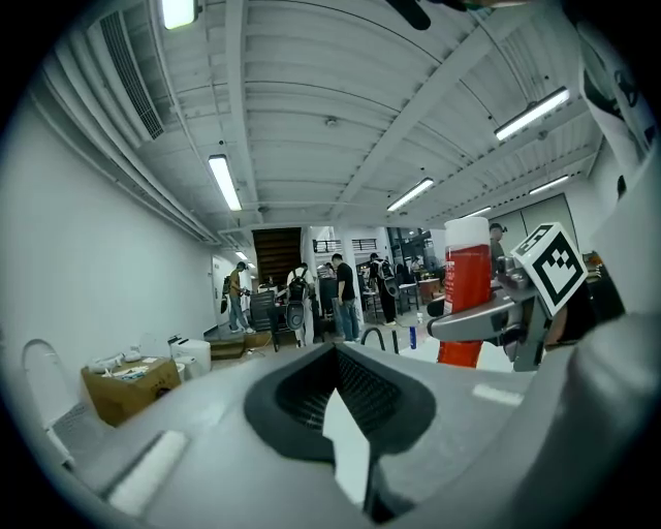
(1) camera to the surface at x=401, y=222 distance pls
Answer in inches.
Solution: 169.9 inches
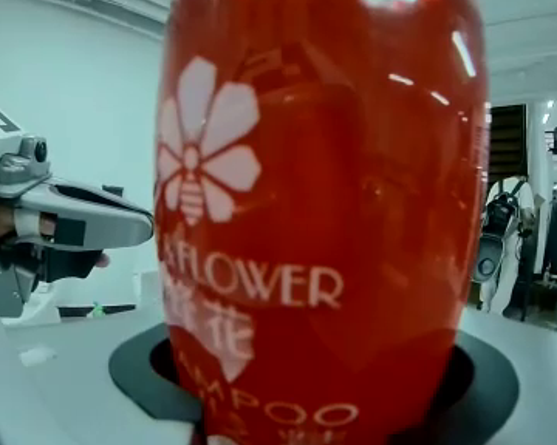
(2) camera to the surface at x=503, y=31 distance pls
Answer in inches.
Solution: 41.5 inches
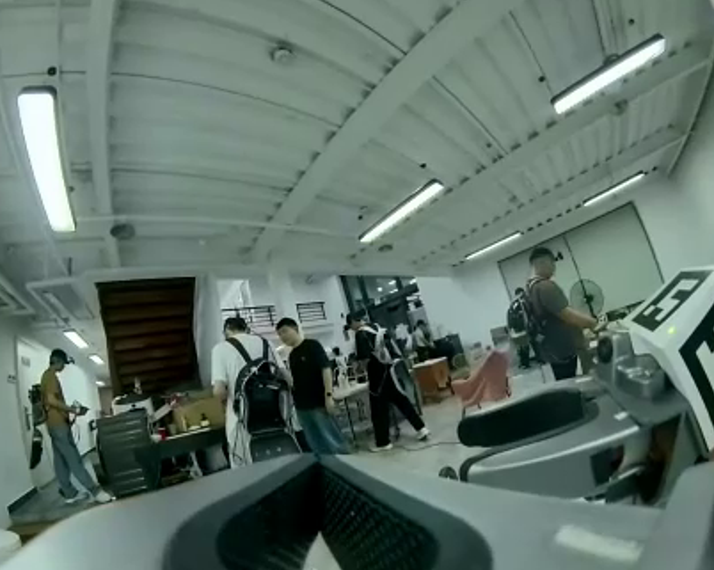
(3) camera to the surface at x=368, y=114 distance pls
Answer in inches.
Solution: 70.3 inches
